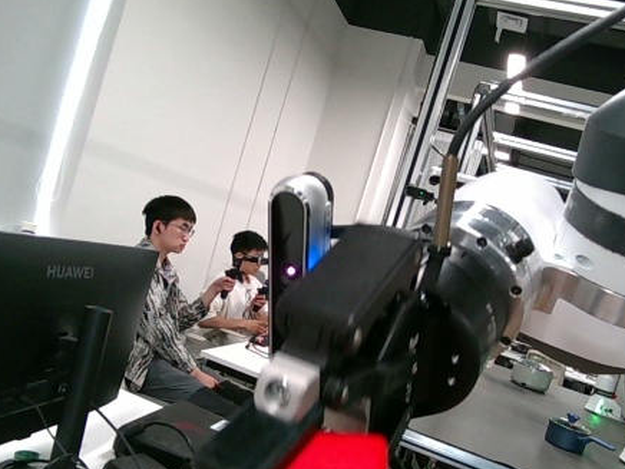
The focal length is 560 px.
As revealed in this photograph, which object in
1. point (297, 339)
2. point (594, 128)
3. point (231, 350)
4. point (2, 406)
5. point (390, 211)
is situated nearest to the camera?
point (297, 339)

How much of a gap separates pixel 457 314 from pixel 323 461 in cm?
15.7

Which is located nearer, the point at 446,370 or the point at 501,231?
the point at 446,370

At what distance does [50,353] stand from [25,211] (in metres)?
2.011

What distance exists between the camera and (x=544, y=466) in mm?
1875

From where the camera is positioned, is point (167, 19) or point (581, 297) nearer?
point (581, 297)

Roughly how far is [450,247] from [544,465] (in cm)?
196.8

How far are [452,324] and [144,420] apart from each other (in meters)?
1.072

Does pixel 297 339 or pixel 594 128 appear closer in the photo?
pixel 297 339

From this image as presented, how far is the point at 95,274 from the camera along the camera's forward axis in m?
0.969

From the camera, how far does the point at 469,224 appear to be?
0.287 metres

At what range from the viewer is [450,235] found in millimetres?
277

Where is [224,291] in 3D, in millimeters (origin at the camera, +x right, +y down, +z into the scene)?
(-448, 297, 2875)

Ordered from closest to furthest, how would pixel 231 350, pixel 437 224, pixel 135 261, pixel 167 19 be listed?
1. pixel 437 224
2. pixel 135 261
3. pixel 231 350
4. pixel 167 19

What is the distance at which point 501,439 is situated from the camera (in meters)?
2.072

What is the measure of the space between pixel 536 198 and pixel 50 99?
9.057 ft

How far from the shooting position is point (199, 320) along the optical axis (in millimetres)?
2860

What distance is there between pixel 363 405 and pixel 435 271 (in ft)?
0.409

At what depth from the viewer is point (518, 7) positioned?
1.300 metres

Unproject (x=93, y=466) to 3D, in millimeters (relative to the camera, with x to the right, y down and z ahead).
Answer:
(-415, 442, 1053)

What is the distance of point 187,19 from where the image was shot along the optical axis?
3532mm

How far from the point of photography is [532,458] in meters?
1.939

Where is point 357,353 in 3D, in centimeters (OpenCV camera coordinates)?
(1.1, 2.9, 13.1)
